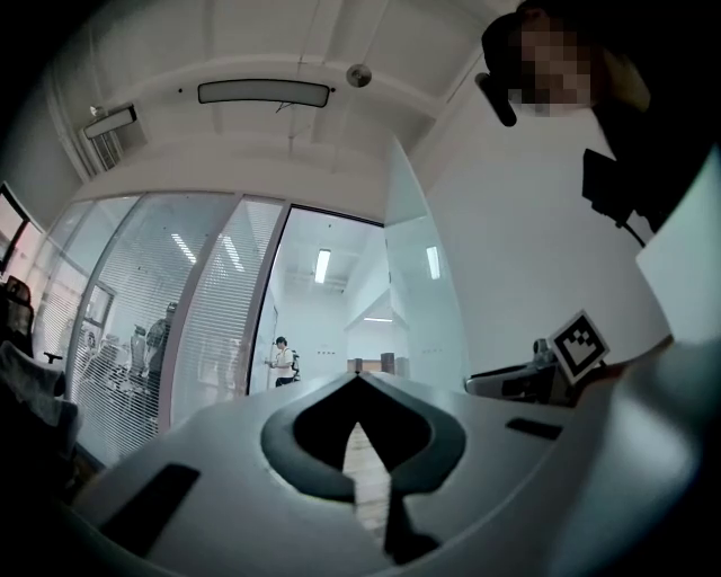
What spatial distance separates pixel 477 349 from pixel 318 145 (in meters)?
2.777

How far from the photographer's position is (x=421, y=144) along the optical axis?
5.713 feet

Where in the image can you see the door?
[426, 282]

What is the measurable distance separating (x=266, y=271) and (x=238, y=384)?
0.675 meters

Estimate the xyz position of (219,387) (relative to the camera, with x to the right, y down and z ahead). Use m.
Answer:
(-0.725, 0.508, 0.649)

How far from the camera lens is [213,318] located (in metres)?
0.774

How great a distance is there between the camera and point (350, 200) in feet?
4.960

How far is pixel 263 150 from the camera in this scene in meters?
1.497

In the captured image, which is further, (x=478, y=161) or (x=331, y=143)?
(x=331, y=143)

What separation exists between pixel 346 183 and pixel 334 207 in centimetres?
47.6

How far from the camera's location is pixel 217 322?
77.4cm

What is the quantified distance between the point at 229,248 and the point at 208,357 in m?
0.699

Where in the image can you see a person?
(282, 358)

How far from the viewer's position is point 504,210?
2.269 ft

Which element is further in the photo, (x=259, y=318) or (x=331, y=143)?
(x=331, y=143)

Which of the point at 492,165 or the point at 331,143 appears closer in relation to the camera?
the point at 492,165

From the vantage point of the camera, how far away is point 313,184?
1.460 meters

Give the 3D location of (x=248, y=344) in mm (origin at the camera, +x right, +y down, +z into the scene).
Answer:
(-596, 298, 786)

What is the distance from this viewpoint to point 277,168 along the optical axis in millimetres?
1418
